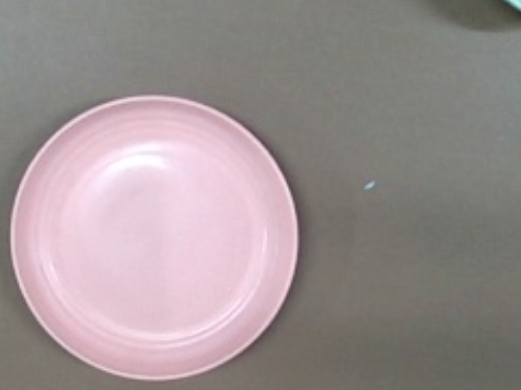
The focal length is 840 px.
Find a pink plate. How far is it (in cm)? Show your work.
Position in the image: (153, 210)
Edges: (11, 238), (296, 238)
Size in pixels = 296 - 11 = 285 px
Physical size ≈ 20.0 cm
Distance from the camera = focal length × physical size / size in pixels = 840 × 20.0 / 285 = 58.9 cm
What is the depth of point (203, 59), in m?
0.58
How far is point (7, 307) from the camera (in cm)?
61.6
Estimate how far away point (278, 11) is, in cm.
56.7
